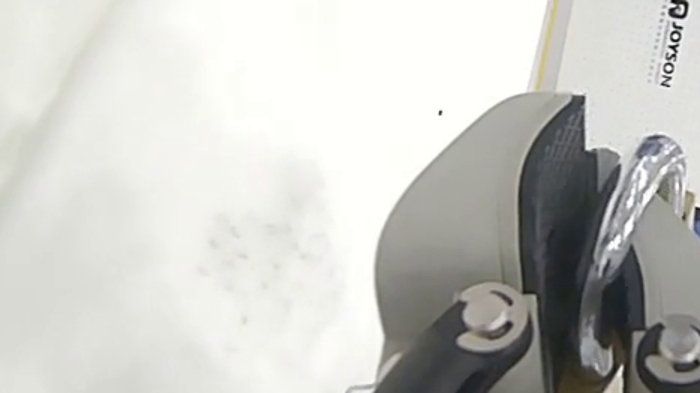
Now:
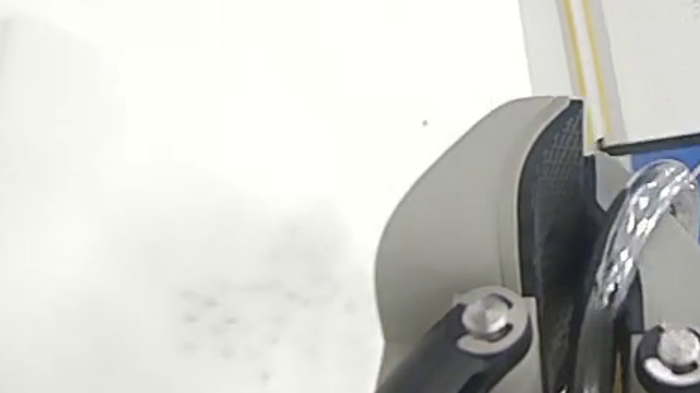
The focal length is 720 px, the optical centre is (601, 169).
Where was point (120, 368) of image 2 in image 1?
[138, 282]
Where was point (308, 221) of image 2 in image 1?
[327, 181]
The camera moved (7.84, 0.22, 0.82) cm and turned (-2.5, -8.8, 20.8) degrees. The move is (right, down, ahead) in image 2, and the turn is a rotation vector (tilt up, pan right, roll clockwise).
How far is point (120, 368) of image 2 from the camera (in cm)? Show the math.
Same point in image 1: (138, 282)
Lens distortion: too large to triangulate
Depth by eye ≈ 26.1 cm
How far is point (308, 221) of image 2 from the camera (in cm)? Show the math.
Same point in image 1: (327, 181)
Lens distortion: small
Without the rotation = (327, 181) rotated by (2.5, 8.8, -20.8) degrees = (461, 223)
Parallax in x = 461 - 308 = 153 px
Pixels from centre = 461 - 601 = -140 px
Depth = (focal length × move right - pixels from centre × move ahead) / parallax = (720 × 7.84 - (-140) × 0.82) / 153 = (5644.8 - (-114.8)) / 153 = 5759.6 / 153 = 37.6 cm
